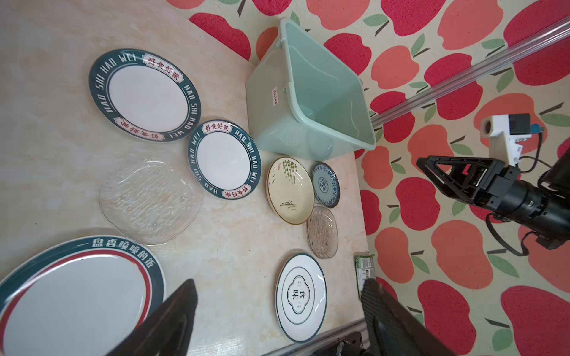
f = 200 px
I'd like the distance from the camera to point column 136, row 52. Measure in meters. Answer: Somewhere near 0.386 meters.
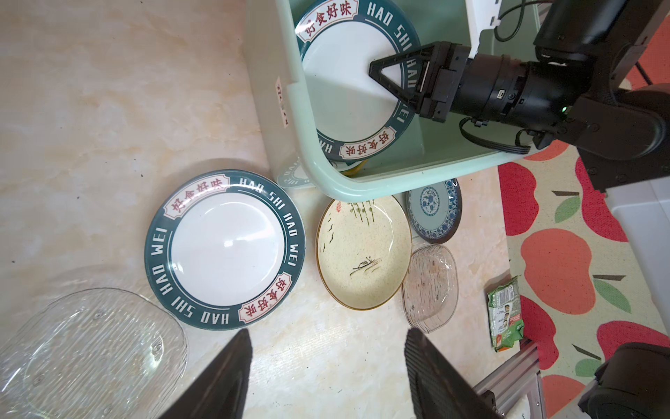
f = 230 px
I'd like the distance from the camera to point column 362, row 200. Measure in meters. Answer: Somewhere near 0.169 meters.
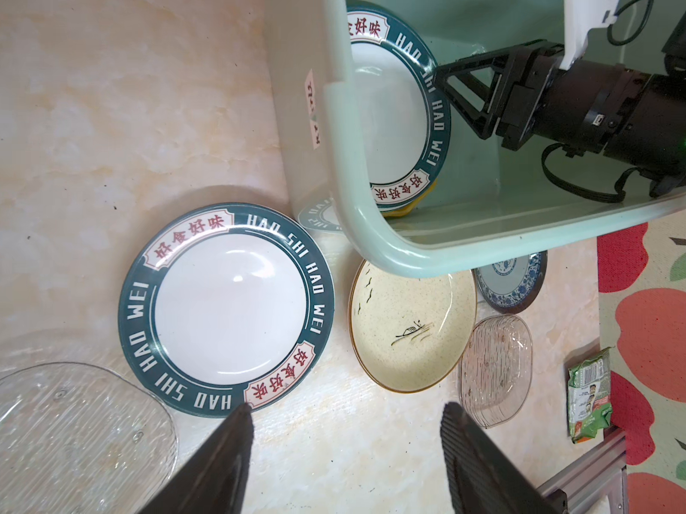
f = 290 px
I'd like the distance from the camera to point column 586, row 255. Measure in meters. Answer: Somewhere near 0.506 meters.
